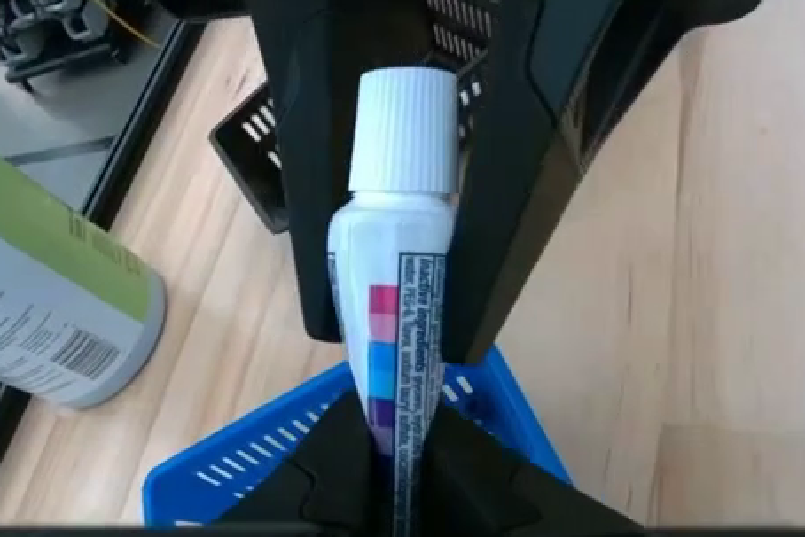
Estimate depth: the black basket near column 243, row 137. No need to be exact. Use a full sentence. The black basket near column 243, row 137 is at a depth of 345 mm.
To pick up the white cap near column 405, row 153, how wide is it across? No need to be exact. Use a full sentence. The white cap near column 405, row 153 has a width of 15 mm.
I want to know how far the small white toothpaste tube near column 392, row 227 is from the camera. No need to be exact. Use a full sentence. The z-distance from the camera to the small white toothpaste tube near column 392, row 227 is 84 mm.
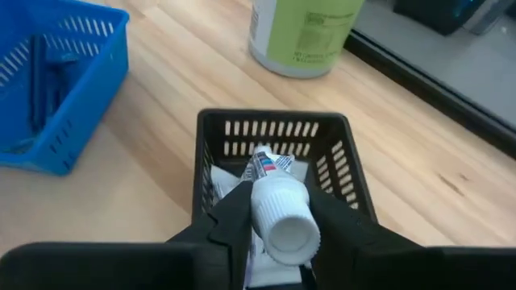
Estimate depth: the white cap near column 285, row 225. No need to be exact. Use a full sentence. The white cap near column 285, row 225 is at a depth of 76 mm.
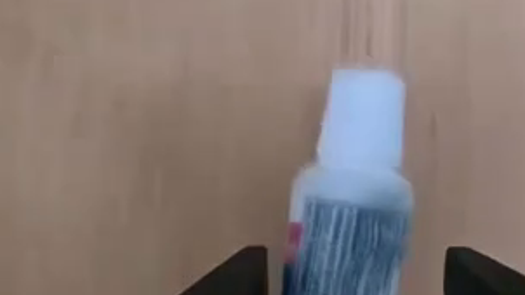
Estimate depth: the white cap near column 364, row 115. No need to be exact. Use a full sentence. The white cap near column 364, row 115 is at a depth of 119 mm.
